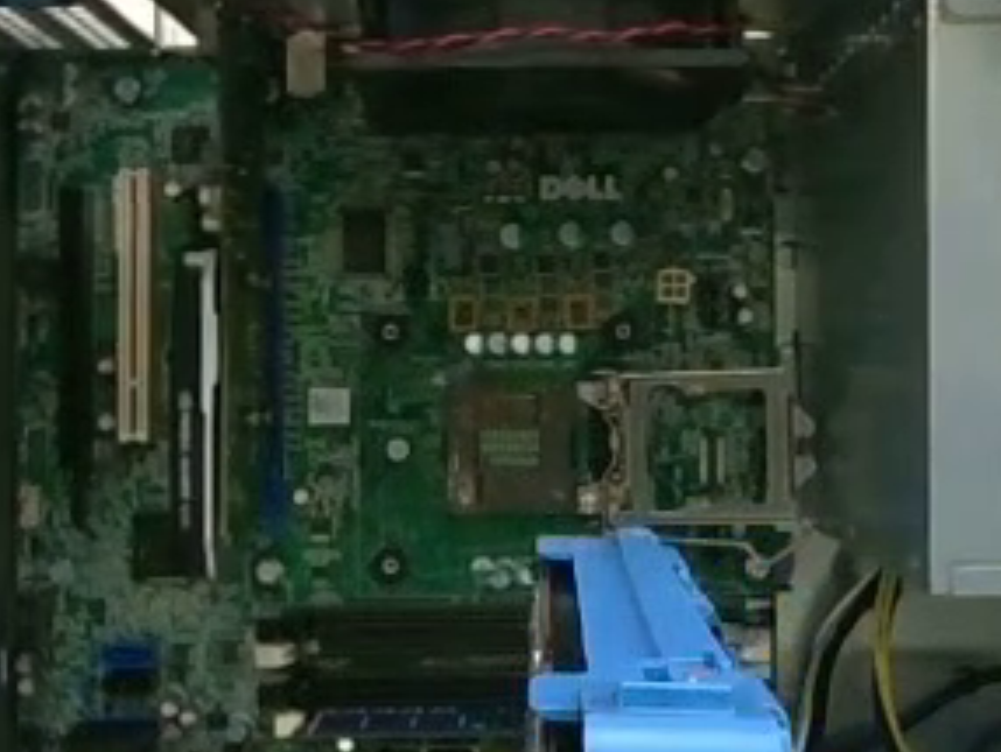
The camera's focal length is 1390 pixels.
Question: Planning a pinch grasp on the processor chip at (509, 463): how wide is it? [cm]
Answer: Something like 3.9 cm.

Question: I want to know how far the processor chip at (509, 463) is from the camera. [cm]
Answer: Approximately 44.6 cm.

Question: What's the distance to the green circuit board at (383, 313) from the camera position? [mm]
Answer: The depth is 448 mm.

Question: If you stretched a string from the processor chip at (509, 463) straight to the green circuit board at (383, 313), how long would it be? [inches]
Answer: My estimate is 2.5 in.

